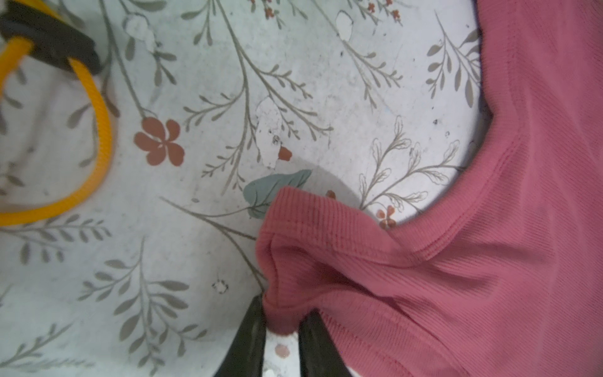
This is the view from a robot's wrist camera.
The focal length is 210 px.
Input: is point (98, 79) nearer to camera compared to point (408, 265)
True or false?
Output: True.
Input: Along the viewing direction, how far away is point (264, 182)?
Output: 9.2 centimeters.
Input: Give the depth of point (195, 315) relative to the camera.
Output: 8.9 centimeters.
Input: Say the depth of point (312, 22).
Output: 9.1 centimeters.
